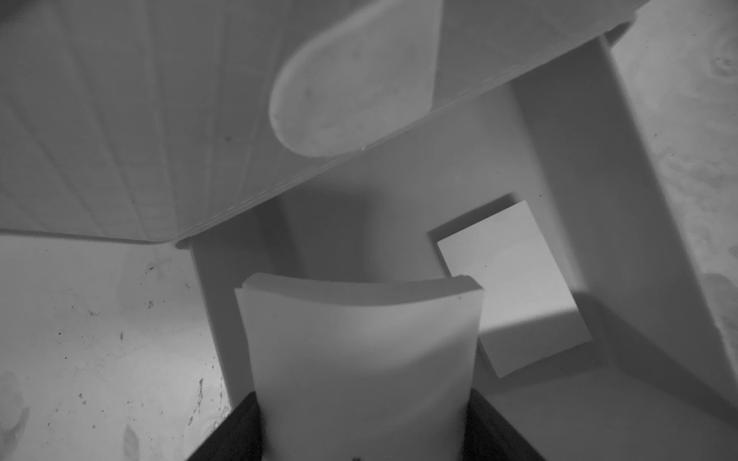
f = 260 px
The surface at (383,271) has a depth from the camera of 16 centimetres.
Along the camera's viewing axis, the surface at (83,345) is 21 centimetres out.
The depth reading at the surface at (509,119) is 15 centimetres.
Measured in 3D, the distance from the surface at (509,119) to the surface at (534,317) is 11 centimetres.
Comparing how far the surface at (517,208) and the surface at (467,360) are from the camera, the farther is the surface at (517,208).
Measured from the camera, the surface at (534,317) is 14 centimetres away.
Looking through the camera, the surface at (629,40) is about 15 centimetres away.
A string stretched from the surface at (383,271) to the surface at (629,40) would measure 19 centimetres.
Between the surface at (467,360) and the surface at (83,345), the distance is 29 centimetres.
